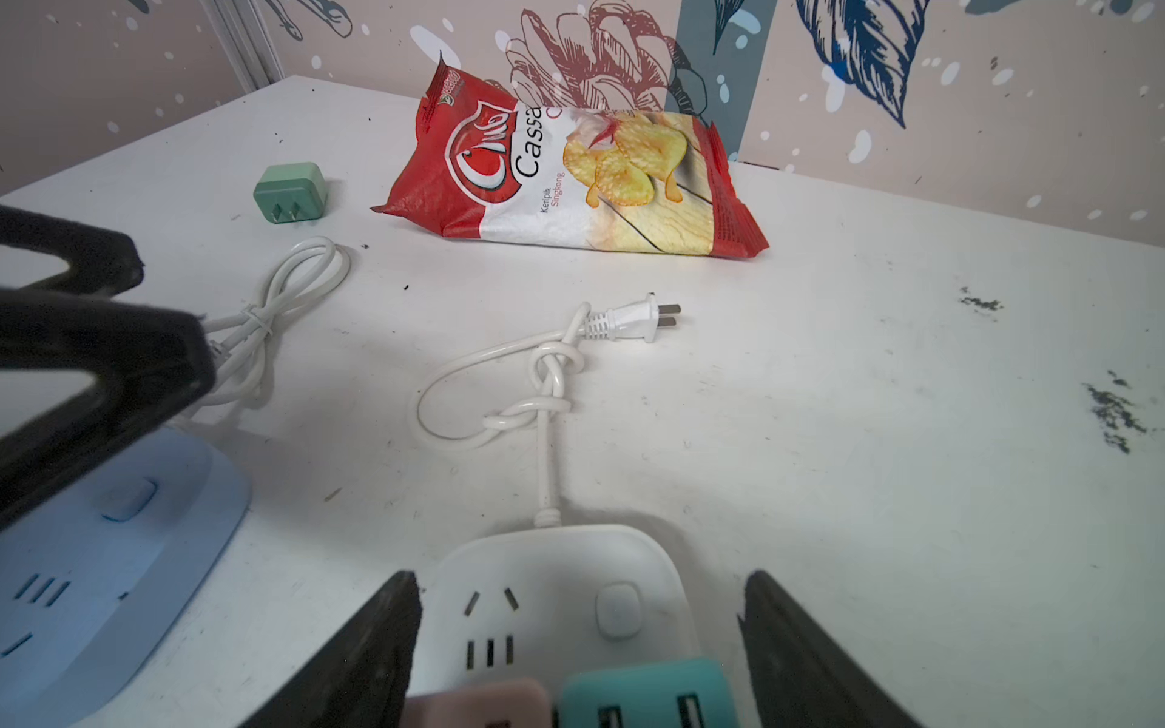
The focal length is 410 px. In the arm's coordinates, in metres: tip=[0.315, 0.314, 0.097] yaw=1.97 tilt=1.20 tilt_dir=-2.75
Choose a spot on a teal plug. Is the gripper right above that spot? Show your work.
Teal plug: at (644, 699)
Going straight down, the gripper lands at: (574, 641)
Gap right in the picture ≈ 0.016 m
Gap up in the picture ≈ -0.018 m
Picture right, in the arm's axes = (cos(yaw), sin(yaw)) = (cos(1.97), sin(1.97)) = (-0.389, 0.921)
Picture up, in the arm's axes = (-sin(yaw), cos(yaw)) = (-0.921, -0.389)
Move = gap right * picture right + gap up * picture up = 0.016 * (-0.389, 0.921) + (-0.018) * (-0.921, -0.389) = (0.010, 0.022) m
Goal = tip + move = (0.315, 0.314) + (0.010, 0.022) = (0.325, 0.336) m
Length of the move = sqrt(0.010^2 + 0.022^2) = 0.024 m
Lined up (within 0.02 m)? 0.024 >= 0.02, so no
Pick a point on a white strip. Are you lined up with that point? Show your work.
White strip: at (542, 554)
Going straight down, the gripper lands at: (574, 641)
Gap right in the picture ≈ -0.012 m
Gap up in the picture ≈ 0.027 m
Picture right, in the arm's axes = (cos(yaw), sin(yaw)) = (cos(1.97), sin(1.97)) = (-0.389, 0.921)
Picture up, in the arm's axes = (-sin(yaw), cos(yaw)) = (-0.921, -0.389)
Move = gap right * picture right + gap up * picture up = -0.012 * (-0.389, 0.921) + 0.027 * (-0.921, -0.389) = (-0.020, -0.022) m
Goal = tip + move = (0.315, 0.314) + (-0.020, -0.022) = (0.295, 0.292) m
Length of the move = sqrt((-0.020)^2 + (-0.022)^2) = 0.030 m
Lined up (within 0.02 m)? 0.030 >= 0.02, so no
